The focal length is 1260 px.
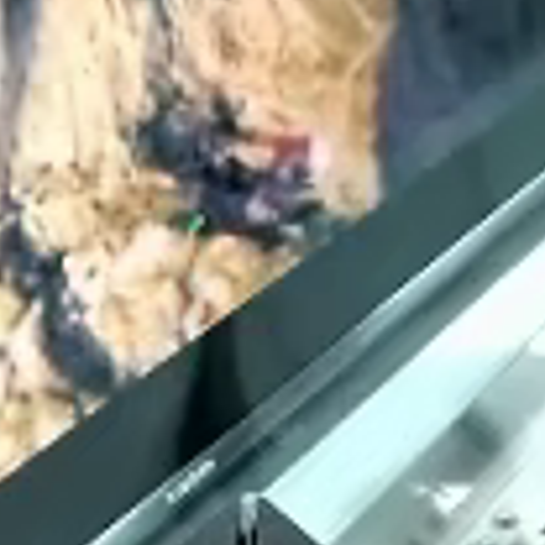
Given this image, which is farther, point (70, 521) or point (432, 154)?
point (432, 154)

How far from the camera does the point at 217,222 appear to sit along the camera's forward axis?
0.571 meters

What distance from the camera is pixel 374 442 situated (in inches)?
22.83

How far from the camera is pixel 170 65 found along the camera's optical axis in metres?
0.562

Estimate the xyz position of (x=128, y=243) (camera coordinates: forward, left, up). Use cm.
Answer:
(53.4, 6.1, 1.2)

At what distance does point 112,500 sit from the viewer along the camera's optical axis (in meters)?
0.508

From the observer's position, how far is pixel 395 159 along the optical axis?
0.659 meters

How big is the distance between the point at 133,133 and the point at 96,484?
0.496 ft

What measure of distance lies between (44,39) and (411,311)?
235 millimetres

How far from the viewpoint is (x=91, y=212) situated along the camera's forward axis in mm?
523

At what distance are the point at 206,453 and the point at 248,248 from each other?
10.0 cm

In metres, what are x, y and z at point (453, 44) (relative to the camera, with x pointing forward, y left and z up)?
(0.702, -0.099, 0.125)

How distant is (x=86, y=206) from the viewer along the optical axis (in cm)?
52.1

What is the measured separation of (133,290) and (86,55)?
100 millimetres

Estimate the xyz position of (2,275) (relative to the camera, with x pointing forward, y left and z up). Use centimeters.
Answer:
(49.0, 10.5, -0.1)

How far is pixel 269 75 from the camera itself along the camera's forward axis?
0.605 meters

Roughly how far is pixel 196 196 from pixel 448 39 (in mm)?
209

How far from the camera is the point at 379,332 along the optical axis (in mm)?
624

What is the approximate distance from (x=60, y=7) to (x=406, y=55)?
218 mm
